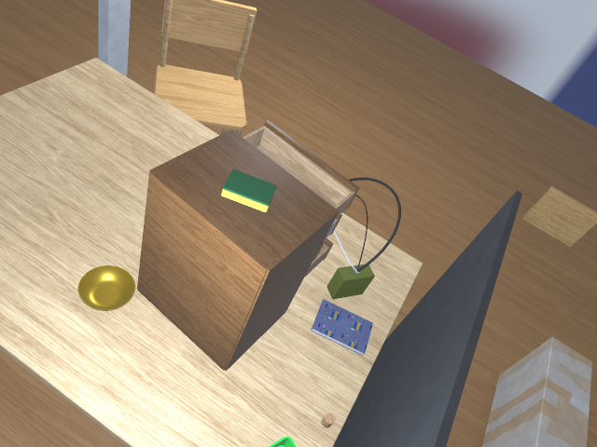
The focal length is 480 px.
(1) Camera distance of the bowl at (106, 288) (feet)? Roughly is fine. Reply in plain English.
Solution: The bowl at (106, 288) sits 4 feet from the camera.
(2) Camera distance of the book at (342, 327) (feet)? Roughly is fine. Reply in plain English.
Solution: The book at (342, 327) sits 5 feet from the camera.
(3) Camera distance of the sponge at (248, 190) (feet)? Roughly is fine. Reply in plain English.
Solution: The sponge at (248, 190) sits 4 feet from the camera.
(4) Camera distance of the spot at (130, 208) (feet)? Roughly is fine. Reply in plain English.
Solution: The spot at (130, 208) sits 5 feet from the camera.
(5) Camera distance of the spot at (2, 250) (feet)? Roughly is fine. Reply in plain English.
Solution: The spot at (2, 250) sits 4 feet from the camera.
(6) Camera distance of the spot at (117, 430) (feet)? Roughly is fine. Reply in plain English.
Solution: The spot at (117, 430) sits 4 feet from the camera.
